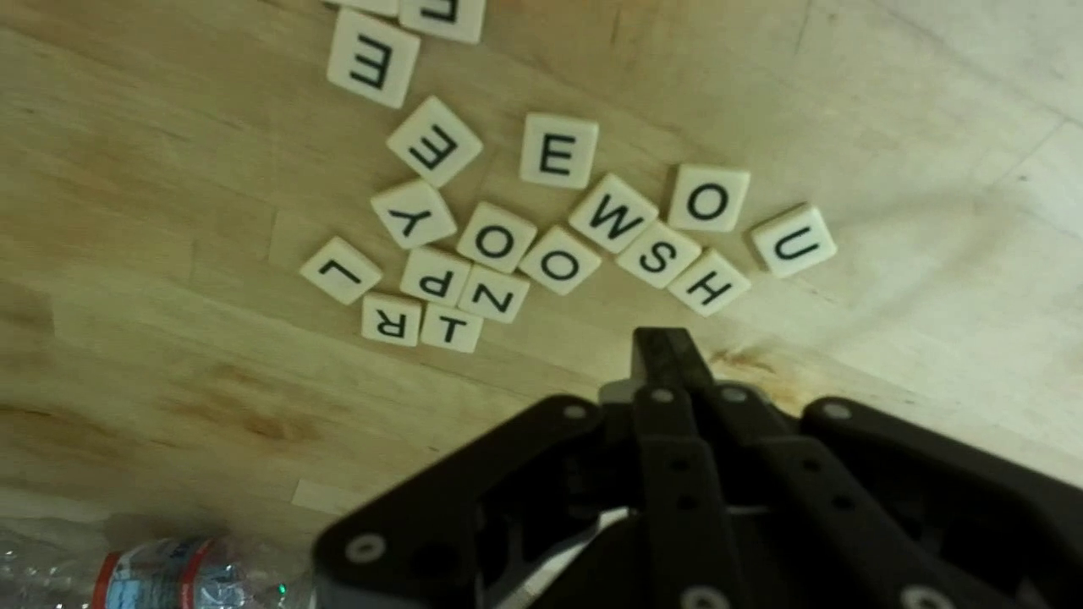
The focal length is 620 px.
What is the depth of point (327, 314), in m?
0.208
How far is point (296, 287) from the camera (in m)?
0.201
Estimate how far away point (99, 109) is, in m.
0.163
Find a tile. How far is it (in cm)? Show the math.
Pixel: (558, 136)
Edges: (523, 145), (593, 156)
Apparent span = sqrt((593 - 523)^2 + (156 - 145)^2) = 71 px
Actual span ≈ 1.8 cm
Depth = focal length * actual span / apparent span = 620 * 1.8 / 71 = 15.7 cm
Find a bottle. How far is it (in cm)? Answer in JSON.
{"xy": [227, 572], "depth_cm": 28.1}
